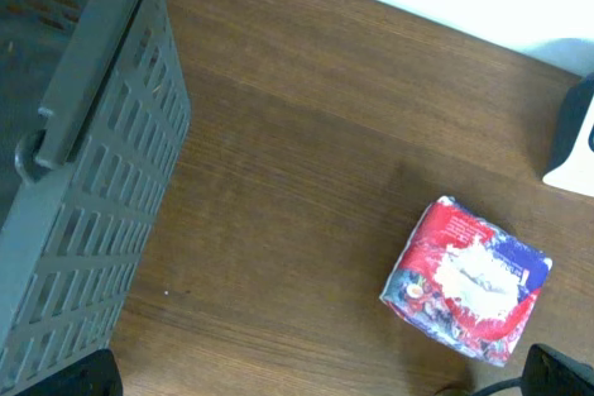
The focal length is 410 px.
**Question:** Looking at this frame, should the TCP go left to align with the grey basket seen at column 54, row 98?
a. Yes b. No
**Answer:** a.

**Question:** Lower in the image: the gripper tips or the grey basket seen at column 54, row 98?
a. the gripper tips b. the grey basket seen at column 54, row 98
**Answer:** a.

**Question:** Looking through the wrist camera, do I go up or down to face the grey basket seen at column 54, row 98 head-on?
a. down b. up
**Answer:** b.

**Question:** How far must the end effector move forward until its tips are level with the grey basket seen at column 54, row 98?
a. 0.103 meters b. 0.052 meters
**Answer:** a.

